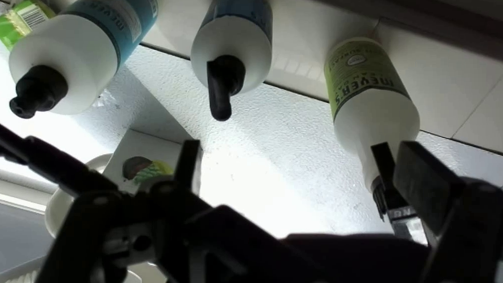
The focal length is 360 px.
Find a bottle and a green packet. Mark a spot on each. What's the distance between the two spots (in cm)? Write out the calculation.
Bottle: pixel (67, 57), depth ≈ 24.1 cm
Green packet: pixel (29, 13), depth ≈ 39.0 cm
Gap in the image plane ≈ 12.7 cm
Depth gap = 39.0 - 24.1 = 14.9 cm
Total distance = √(gap in the image plane² + depth gap²) = √(12.7² + 14.9²) = 19.6 cm
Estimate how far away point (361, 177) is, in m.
0.500
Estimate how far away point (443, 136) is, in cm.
44.8
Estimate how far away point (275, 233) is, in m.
0.585
